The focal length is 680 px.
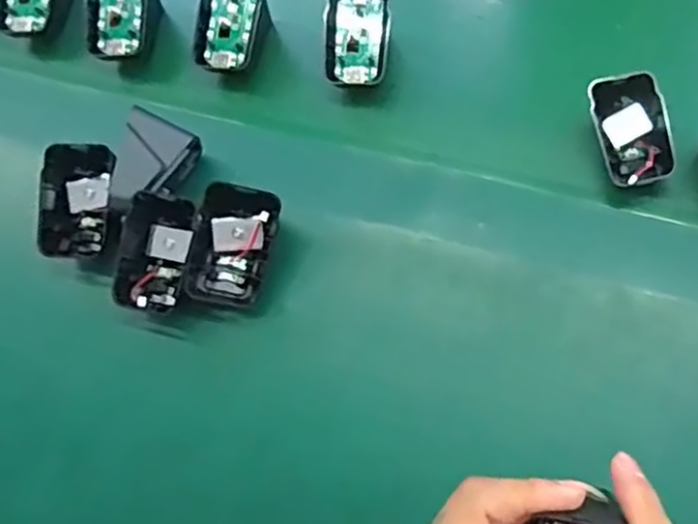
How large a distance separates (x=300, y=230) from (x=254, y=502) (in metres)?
0.156

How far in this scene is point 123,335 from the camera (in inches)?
17.84

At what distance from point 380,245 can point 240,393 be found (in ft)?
0.387

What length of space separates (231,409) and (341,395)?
6.2 centimetres

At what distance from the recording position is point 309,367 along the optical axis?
41.9 cm

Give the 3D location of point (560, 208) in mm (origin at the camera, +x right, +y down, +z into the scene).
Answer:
(138, -35, 424)

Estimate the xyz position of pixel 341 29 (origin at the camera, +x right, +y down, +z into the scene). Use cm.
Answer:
(-0.1, -16.2, 48.3)

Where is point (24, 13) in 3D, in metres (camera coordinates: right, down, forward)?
(-0.230, -0.186, 0.568)

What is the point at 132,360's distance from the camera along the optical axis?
0.448 metres

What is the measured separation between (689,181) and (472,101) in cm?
16.5

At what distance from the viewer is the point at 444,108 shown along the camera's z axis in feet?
1.606

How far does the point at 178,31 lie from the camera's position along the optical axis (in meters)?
0.559

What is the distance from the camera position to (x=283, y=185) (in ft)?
1.521

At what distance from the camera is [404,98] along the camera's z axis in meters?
0.496

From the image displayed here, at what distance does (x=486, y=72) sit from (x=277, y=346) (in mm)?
247

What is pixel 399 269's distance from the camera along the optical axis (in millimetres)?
421

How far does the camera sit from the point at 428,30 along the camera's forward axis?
19.93 inches
